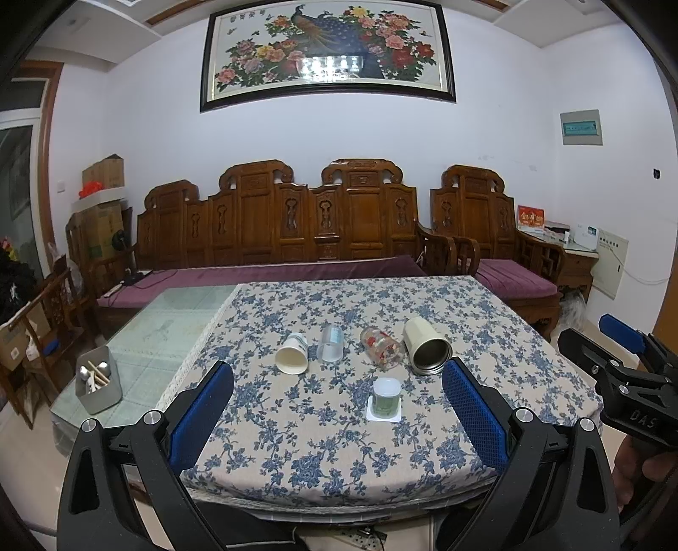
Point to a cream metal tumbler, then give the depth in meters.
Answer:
(426,346), 0.534 meters

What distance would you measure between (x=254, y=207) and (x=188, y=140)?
2.587 ft

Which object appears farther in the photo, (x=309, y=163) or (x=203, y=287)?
(x=309, y=163)

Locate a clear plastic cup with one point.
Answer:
(331,344)

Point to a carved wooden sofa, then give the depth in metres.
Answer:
[280, 225], 1.630 metres

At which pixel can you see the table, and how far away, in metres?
(322, 458), 0.345 metres

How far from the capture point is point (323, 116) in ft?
4.736

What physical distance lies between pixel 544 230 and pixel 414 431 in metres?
2.001

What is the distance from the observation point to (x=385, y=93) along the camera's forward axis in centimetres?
137.1

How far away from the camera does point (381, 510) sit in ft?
1.010

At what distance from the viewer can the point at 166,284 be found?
4.398 feet

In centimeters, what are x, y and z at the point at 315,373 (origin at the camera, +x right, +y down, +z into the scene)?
(-5.1, 18.4, 53.9)

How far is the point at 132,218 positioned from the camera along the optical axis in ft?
5.351

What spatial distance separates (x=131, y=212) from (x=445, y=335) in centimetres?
237.4

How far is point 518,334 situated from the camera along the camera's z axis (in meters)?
0.614

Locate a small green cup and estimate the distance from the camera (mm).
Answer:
[386,399], 398 mm

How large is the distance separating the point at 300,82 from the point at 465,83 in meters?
1.188

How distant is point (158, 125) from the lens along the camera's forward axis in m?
1.376

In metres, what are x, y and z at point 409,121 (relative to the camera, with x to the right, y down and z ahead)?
(0.480, -1.124, 1.445)

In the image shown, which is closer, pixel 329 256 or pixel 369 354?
pixel 369 354

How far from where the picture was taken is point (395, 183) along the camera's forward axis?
1578 mm

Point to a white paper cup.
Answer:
[291, 354]

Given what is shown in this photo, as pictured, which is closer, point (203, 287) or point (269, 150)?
point (203, 287)
